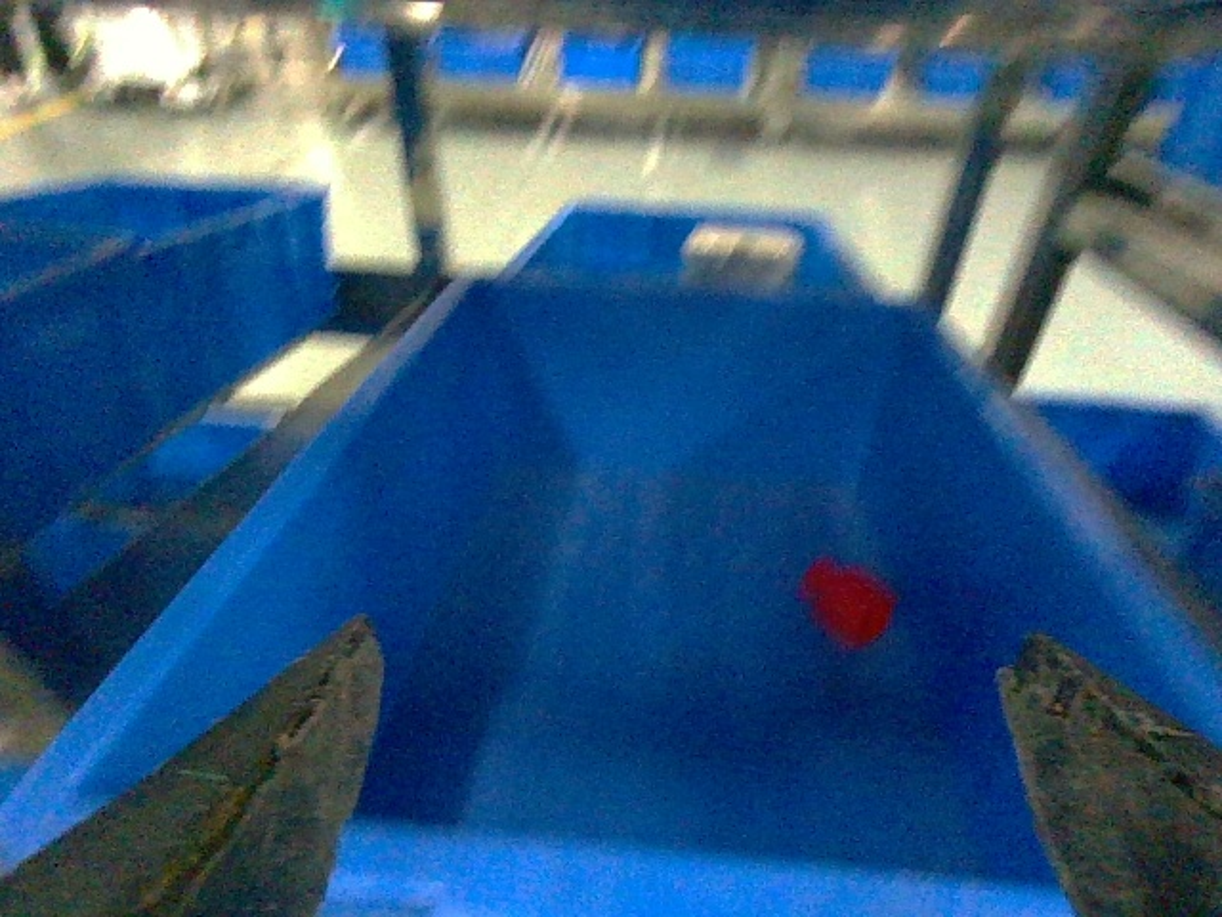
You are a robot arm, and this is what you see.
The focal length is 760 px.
The true width of the red brick is 6.6 centimeters.
